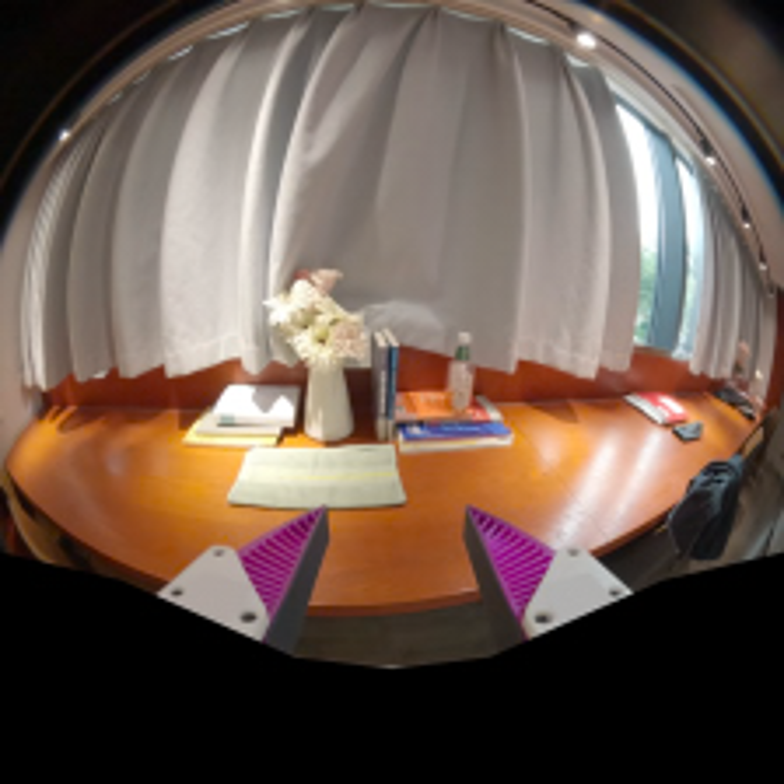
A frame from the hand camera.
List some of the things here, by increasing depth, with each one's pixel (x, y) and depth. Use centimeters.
- white flower bouquet: [306, 316], 60.8 cm
- striped cloth placemat: [330, 474], 62.0 cm
- white flower vase: [327, 407], 71.7 cm
- white book: [239, 404], 74.0 cm
- clear plastic bottle: [460, 372], 74.4 cm
- blue book: [446, 428], 76.8 cm
- orange book: [407, 404], 82.2 cm

